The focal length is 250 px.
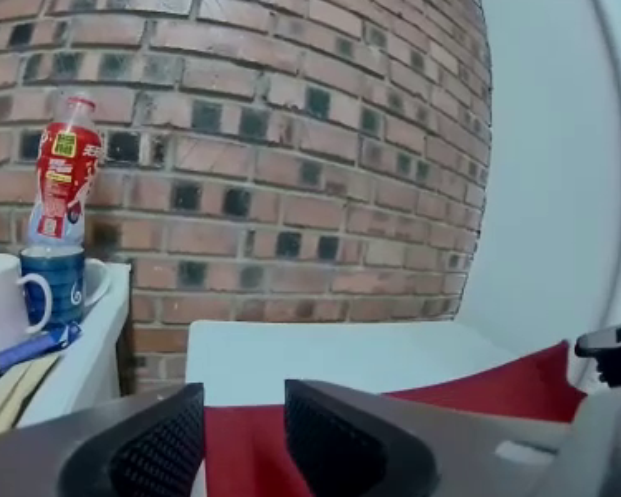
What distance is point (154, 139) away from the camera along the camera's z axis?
288 mm

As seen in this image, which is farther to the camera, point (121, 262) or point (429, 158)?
point (429, 158)

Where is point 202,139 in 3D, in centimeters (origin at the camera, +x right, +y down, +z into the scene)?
(-14.7, -16.1, 32.2)

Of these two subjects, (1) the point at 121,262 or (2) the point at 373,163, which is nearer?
(1) the point at 121,262

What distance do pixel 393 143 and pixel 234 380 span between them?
1.632 feet

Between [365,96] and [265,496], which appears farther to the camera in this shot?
[365,96]

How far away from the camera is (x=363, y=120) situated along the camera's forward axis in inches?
17.58

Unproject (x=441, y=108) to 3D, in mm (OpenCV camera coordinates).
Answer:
(317, -320, 545)

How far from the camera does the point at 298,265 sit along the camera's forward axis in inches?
17.44

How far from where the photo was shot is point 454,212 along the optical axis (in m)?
0.63

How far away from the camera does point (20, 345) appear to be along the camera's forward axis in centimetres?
10.7

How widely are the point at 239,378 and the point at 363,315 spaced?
34.5cm

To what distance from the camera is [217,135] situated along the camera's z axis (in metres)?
0.33

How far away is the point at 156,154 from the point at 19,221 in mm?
236

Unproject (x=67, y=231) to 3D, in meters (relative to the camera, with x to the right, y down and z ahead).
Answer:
(-0.238, -0.022, 0.172)

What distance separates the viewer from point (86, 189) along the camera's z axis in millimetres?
186

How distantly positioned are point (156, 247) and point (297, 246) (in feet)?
0.76

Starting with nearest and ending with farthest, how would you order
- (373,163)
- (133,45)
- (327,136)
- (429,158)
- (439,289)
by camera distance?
(133,45)
(327,136)
(373,163)
(429,158)
(439,289)

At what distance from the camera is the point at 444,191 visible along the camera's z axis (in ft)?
1.95

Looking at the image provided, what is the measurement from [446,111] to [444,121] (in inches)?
1.09

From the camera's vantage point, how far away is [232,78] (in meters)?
0.32

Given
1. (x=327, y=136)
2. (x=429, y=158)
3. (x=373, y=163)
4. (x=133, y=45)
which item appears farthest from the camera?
(x=429, y=158)

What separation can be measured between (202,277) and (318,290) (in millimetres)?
218
